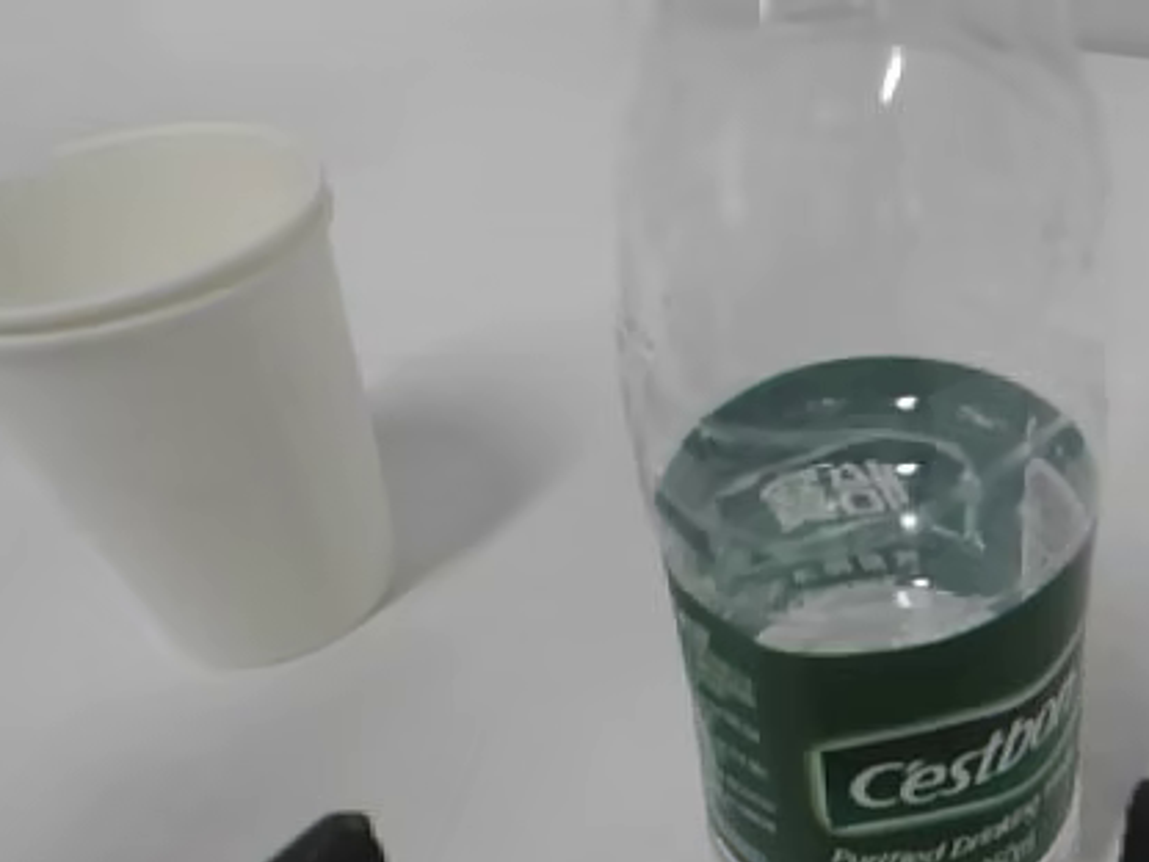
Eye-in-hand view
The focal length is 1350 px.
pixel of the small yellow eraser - not visible
bottle (x, y) - (874, 551)
